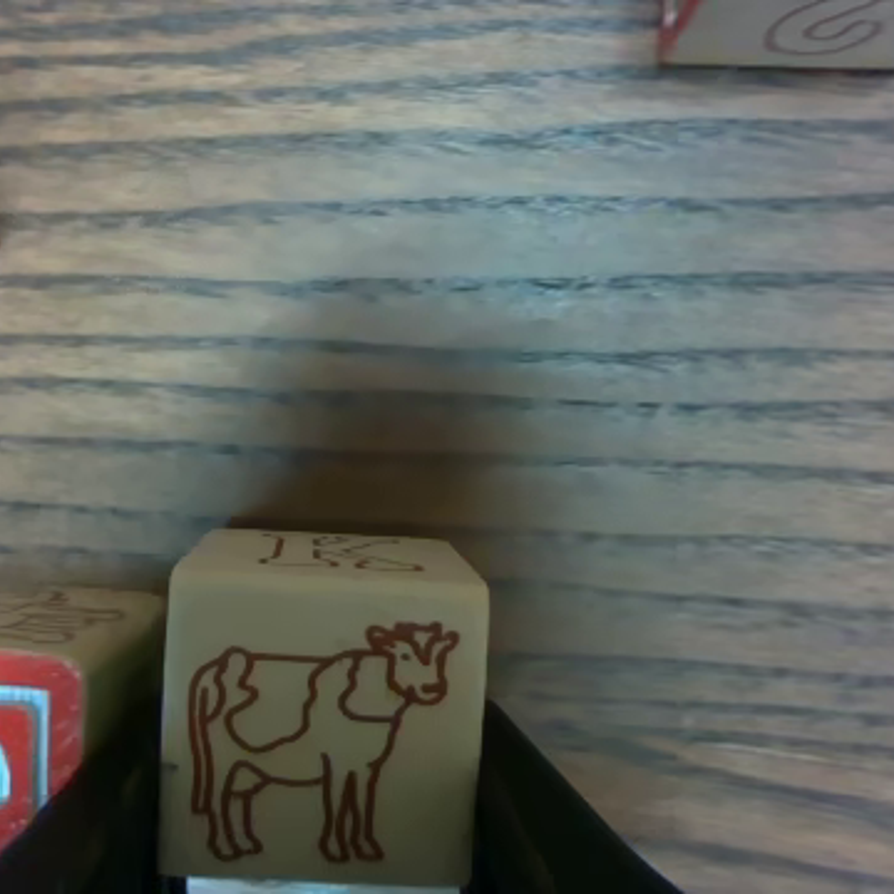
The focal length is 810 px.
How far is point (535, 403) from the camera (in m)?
0.10
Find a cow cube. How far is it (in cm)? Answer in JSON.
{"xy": [329, 721], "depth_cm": 7.5}
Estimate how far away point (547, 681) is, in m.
0.10
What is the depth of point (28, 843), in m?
0.06
